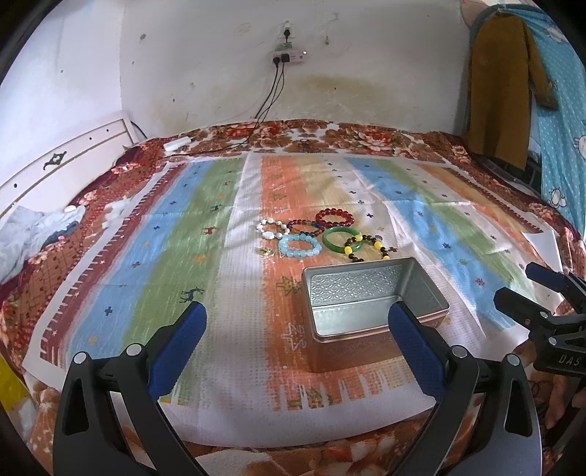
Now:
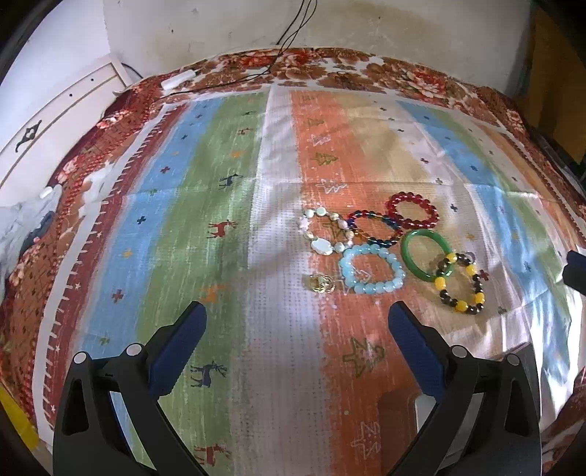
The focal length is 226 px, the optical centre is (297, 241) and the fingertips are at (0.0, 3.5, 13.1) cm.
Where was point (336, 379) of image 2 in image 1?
[271, 295]
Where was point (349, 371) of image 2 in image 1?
[280, 292]
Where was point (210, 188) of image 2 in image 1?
[204, 212]
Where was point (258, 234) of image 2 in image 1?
[231, 231]
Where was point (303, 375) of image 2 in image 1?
[250, 292]
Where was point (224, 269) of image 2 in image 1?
[210, 249]
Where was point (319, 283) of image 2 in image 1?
[265, 251]
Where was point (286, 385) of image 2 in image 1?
[239, 297]
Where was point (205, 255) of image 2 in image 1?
[199, 242]
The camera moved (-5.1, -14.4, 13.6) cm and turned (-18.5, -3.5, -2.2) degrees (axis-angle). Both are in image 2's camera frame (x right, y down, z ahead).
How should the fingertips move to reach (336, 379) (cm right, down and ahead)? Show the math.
Same point in image 1: (271, 295)
Lens distortion: too large to triangulate
Estimated depth ≈ 16.5 cm
Right of the camera ≈ 3.4 cm
Down from the camera ≈ 11.8 cm
From the fingertips = (right, down, depth) - fingertips = (3.4, 11.8, 16.5) - (0.0, 3.5, 13.1) = (3.4, 8.3, 3.4) cm
If I closed now, would that point be between the fingertips? no
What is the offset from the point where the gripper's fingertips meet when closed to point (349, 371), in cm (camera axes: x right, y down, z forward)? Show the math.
Same point in image 1: (280, 292)
Lens distortion: too large to triangulate
Estimated depth ≈ 16.9 cm
Right of the camera ≈ 4.6 cm
Down from the camera ≈ 11.3 cm
From the fingertips = (right, down, depth) - fingertips = (4.6, 11.3, 16.9) - (0.0, 3.5, 13.1) = (4.6, 7.8, 3.8) cm
If I closed now, would that point be between the fingertips? no
